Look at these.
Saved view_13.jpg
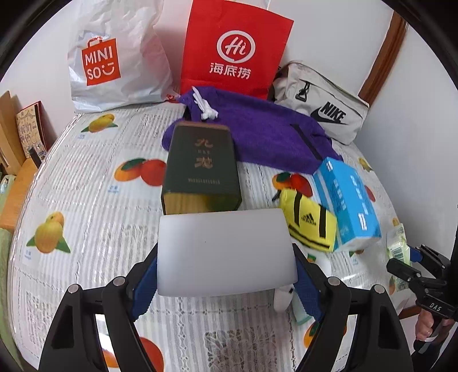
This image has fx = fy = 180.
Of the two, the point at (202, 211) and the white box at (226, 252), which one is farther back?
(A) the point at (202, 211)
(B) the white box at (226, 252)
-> (A)
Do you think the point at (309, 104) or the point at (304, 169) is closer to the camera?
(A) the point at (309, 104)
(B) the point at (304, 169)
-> (B)
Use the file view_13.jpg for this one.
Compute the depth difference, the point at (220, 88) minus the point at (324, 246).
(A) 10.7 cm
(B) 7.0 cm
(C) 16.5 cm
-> (C)
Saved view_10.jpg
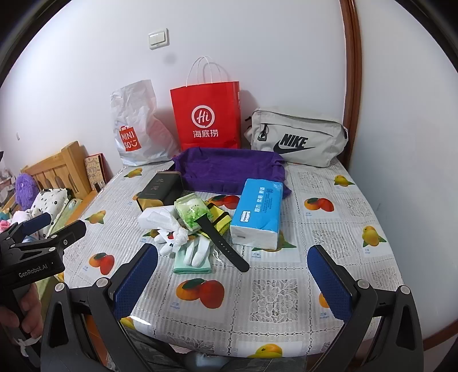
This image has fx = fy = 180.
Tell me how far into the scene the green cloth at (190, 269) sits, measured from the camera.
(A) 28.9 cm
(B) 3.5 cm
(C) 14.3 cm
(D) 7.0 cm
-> (A)
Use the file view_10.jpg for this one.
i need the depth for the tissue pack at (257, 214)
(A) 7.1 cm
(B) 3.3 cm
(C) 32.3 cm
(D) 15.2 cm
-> (C)
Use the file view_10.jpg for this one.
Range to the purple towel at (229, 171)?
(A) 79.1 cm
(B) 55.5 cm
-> (B)
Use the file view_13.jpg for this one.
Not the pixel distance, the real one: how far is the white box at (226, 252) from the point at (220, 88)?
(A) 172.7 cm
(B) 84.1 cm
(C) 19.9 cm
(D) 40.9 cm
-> (D)
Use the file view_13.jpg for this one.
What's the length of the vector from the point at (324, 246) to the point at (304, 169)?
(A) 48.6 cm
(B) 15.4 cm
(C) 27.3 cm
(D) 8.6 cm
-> (B)
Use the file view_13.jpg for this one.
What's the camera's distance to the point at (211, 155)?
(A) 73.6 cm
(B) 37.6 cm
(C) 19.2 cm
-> (C)
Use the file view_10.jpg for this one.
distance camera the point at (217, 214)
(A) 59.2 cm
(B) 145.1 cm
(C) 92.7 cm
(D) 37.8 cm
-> (D)
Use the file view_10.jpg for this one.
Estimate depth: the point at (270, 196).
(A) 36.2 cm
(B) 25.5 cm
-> (A)
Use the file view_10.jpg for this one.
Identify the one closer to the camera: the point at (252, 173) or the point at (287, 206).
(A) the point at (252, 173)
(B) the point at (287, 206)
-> (B)
